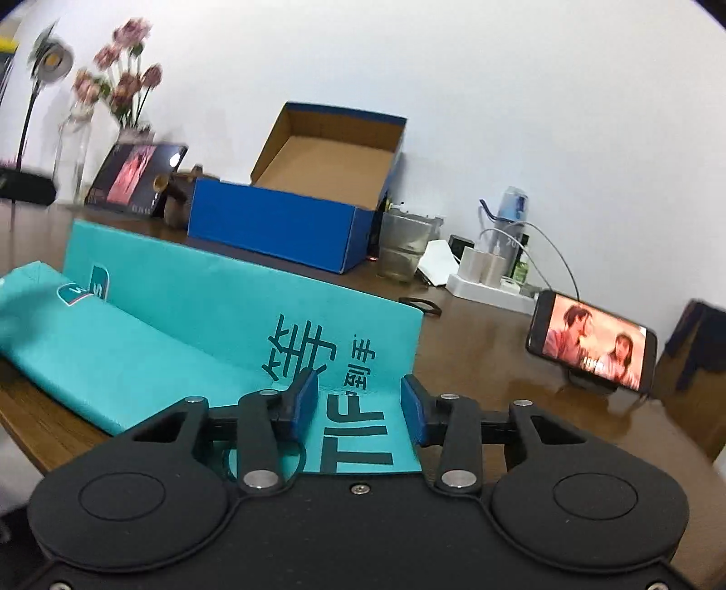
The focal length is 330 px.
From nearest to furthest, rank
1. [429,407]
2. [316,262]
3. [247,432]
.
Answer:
[247,432]
[429,407]
[316,262]

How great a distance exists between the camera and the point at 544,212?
0.693 m

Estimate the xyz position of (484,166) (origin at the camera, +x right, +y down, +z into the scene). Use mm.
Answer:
(289, -308, 708)

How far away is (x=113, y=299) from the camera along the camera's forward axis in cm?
16.0

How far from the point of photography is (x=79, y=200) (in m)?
0.657

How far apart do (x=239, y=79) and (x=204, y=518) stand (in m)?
1.050

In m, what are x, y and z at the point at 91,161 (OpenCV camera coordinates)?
(-0.979, -0.503, 0.875)

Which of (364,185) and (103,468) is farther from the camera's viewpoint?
(364,185)

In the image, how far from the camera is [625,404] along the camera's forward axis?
248mm

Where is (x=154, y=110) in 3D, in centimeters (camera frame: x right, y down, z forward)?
(-68.8, -63.0, 85.4)

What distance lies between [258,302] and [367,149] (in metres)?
0.690

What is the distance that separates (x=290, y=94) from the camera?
0.769 metres

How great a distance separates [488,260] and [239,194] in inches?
16.57

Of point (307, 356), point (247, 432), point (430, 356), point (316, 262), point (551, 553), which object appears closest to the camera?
point (551, 553)

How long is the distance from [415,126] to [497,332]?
0.559 metres

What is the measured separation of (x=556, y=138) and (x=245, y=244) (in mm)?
723

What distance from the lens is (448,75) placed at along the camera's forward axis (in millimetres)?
673

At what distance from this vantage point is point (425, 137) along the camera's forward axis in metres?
0.726

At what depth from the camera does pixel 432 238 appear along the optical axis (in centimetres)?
68.3

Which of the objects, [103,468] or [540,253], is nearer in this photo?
[103,468]

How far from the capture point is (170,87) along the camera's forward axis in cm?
82.7

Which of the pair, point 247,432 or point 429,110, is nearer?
point 247,432

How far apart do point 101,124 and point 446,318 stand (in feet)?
4.273
